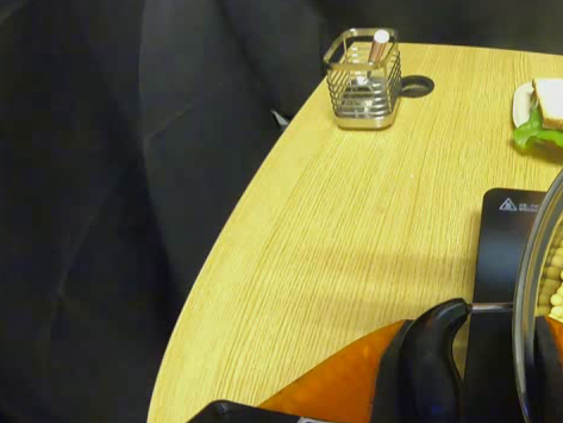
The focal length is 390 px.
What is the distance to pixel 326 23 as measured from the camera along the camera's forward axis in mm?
672

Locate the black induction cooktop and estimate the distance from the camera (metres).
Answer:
(504, 230), 0.242 metres

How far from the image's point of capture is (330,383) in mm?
103

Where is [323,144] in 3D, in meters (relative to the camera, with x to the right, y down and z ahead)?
(0.048, -0.088, 0.443)

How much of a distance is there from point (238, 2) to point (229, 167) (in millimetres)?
379

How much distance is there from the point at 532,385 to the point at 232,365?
256 mm

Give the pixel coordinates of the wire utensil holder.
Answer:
[363,79]

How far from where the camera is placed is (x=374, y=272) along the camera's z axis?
309 mm

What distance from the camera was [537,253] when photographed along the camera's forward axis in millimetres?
110

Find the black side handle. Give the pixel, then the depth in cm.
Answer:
[435,385], 10.3 cm

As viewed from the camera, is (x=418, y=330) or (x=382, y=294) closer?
(x=418, y=330)

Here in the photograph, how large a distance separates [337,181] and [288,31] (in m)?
0.484

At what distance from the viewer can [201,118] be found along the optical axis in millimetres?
745

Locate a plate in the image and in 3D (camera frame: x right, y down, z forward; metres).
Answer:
(521, 109), at (0.279, -0.140, 0.370)

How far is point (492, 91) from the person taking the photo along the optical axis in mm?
420

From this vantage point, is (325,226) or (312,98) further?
(312,98)

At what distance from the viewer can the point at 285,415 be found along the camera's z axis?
8.2cm

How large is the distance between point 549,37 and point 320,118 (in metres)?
0.427

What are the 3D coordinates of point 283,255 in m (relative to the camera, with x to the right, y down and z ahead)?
(0.001, 0.045, 0.354)

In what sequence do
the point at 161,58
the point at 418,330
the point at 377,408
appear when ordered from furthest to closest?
the point at 161,58
the point at 418,330
the point at 377,408

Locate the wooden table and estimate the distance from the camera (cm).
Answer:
(327, 230), 35.5 cm

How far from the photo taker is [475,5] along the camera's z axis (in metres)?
0.488
